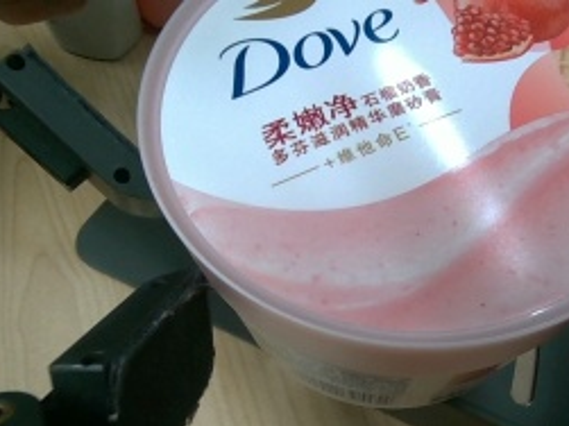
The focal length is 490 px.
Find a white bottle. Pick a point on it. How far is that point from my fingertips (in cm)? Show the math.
Where the fingertips would meet: pixel (389, 300), depth ≈ 11.2 cm
White bottle: pixel (96, 32), depth ≈ 25.2 cm
Ahead = object depth − fingertip depth = 25.2 − 11.2 = 14.0 cm
Right of the fingertips ≈ -14.0 cm
Down from the fingertips ≈ -12.9 cm
Total distance = √(ahead² + right² + down²) = √(14.0² + (-14.0)² + (-12.9)²) = 23.6 cm
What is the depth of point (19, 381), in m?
0.180
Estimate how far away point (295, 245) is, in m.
0.066
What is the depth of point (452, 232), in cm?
6.6
